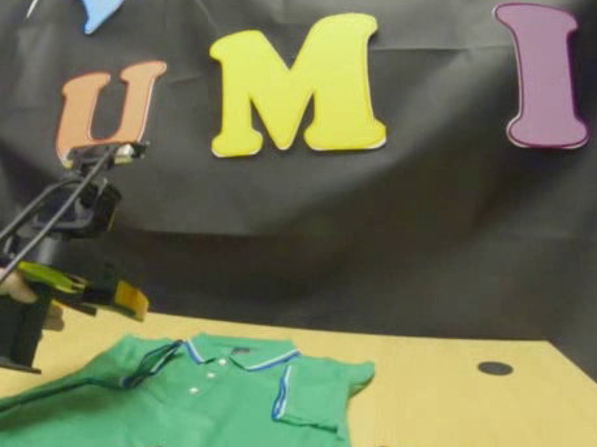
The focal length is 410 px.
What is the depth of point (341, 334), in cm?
69.1
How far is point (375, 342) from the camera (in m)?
0.645
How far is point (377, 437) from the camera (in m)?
0.369
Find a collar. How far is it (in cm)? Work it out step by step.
Location: (255, 355)
Endpoints: (184, 349), (293, 358)
Size in the image = √((293 - 184)² + (358 - 349)²) = 109 px
True size ≈ 15.5 cm
Distance from the camera = focal length × true size / size in the image = 410 × 15.5 / 109 = 58.3 cm
